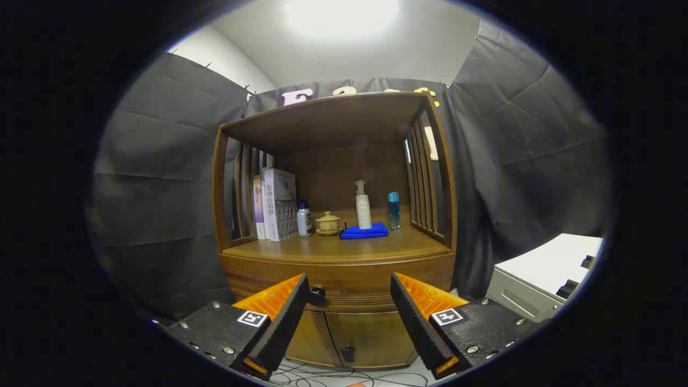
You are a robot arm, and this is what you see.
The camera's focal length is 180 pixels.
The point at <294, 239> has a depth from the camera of 52.3cm.
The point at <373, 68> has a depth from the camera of 186.1cm.
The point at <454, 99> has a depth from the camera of 109.0cm.
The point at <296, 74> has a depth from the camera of 223.7cm.
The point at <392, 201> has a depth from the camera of 54.8cm.
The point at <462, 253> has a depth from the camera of 99.2cm.
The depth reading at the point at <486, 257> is 76.7cm.
